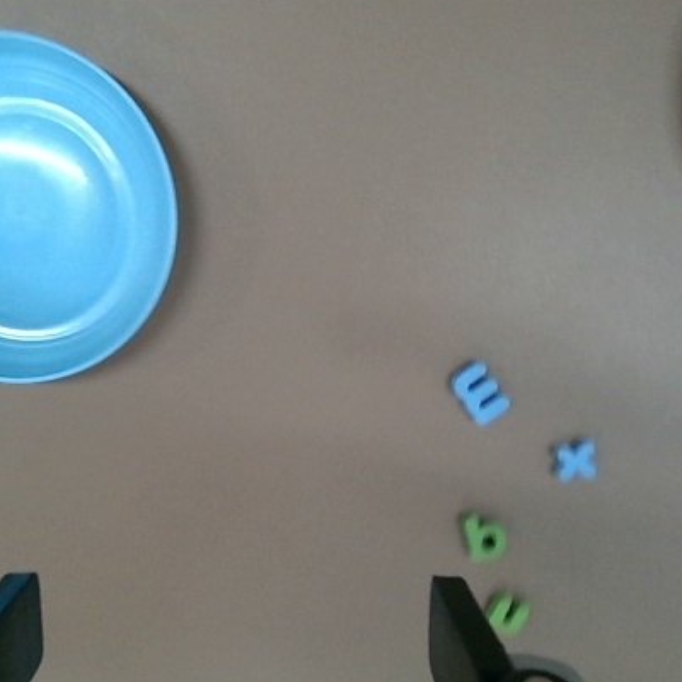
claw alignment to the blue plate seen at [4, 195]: 15.4 cm to the left, 14.3 cm up
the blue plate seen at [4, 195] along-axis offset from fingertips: 24.4 cm
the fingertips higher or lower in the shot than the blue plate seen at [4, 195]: lower
